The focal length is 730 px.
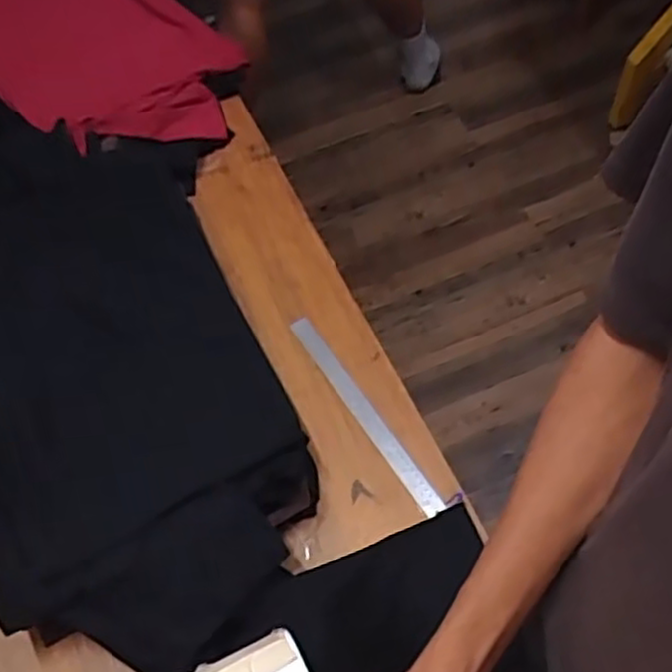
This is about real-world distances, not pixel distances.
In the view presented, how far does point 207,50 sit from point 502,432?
39.13 inches

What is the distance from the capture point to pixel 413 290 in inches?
76.29

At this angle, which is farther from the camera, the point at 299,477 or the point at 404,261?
the point at 404,261

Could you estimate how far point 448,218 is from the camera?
6.795 feet

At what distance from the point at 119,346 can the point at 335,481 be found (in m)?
0.307

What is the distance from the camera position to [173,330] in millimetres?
949

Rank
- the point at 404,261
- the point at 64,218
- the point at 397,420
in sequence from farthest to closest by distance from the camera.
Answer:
the point at 404,261 → the point at 64,218 → the point at 397,420

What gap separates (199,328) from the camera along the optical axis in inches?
37.85

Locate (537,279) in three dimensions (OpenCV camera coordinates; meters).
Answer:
(0.533, -0.135, 1.942)

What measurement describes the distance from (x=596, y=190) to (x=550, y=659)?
1.804m

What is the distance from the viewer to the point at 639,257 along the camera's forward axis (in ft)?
1.374

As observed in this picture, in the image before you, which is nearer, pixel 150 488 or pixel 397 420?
pixel 150 488

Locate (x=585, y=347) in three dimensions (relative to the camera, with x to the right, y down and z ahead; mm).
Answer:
(162, 10, 467)

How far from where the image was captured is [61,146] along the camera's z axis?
1028mm

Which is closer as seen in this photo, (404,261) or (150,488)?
(150,488)

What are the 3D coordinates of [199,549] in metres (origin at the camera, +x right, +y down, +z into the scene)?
(-0.141, 0.223, 0.736)

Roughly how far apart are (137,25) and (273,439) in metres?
0.738

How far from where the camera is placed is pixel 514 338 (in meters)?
1.847

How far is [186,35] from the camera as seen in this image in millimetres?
1251

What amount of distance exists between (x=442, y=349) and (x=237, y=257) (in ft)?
3.003

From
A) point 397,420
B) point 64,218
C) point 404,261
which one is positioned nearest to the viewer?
point 397,420

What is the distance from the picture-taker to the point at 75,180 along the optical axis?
1.022 metres

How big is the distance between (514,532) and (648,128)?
0.815 feet
